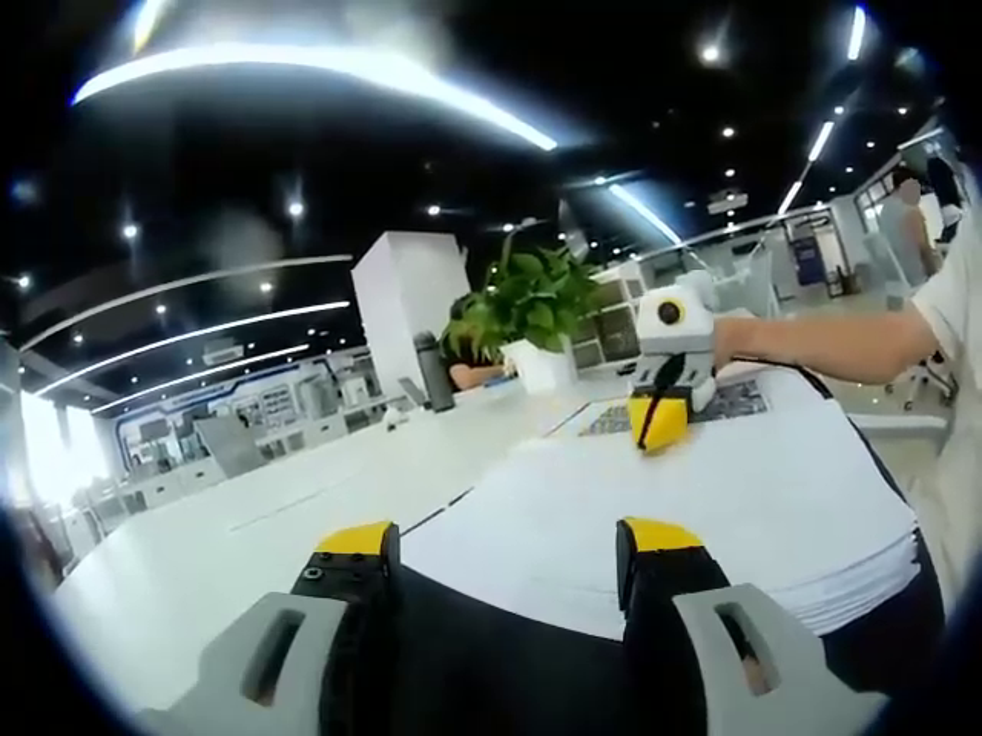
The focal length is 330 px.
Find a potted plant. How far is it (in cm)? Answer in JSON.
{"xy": [533, 299], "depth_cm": 65.3}
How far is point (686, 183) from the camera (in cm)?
392.3
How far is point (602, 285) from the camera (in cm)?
78.1
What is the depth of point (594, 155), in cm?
325.9
